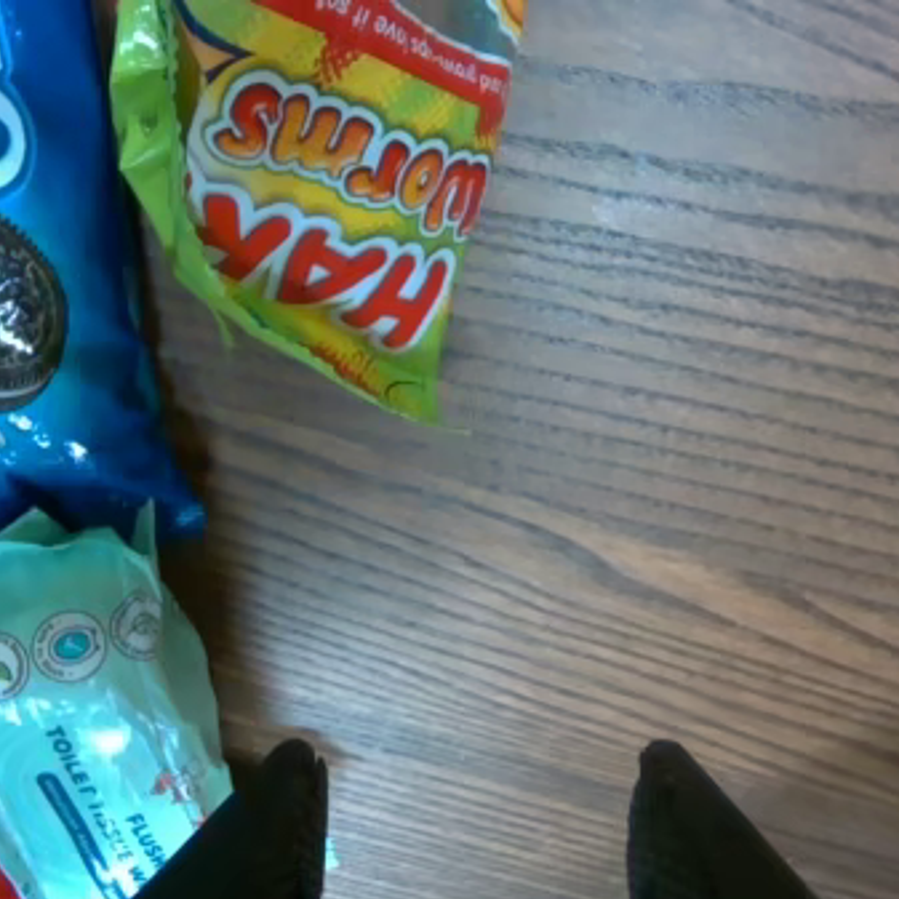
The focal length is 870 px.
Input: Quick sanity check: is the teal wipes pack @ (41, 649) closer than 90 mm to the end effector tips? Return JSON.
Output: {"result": false}
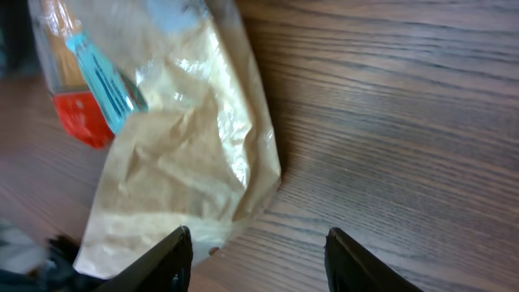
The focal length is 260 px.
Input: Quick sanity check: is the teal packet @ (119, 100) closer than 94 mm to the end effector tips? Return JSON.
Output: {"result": false}
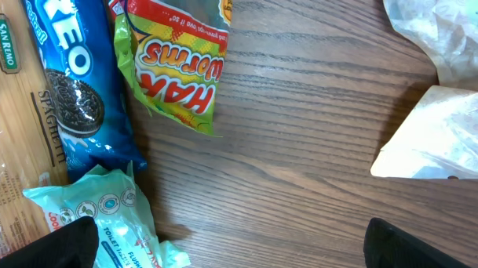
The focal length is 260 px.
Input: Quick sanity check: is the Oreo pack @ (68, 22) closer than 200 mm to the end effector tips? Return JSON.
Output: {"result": true}
